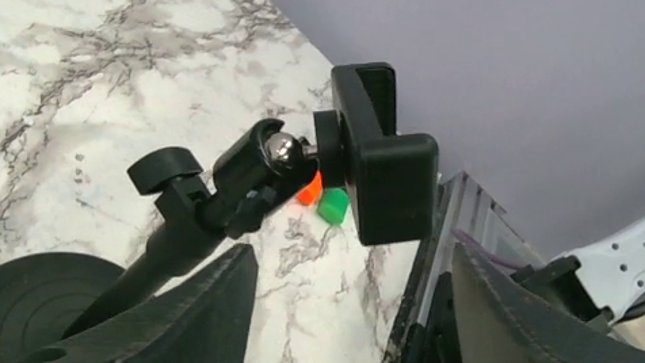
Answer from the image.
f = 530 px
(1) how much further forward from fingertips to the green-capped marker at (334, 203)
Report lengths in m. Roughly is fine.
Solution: 0.23 m
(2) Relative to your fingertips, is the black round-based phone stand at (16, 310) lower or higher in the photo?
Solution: lower
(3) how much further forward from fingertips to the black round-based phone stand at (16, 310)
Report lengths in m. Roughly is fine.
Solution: 0.04 m
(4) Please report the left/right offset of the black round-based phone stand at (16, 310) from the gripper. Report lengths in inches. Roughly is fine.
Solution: left 7 in
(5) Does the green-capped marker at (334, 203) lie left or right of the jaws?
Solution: left
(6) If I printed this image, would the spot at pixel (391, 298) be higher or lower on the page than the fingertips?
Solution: lower
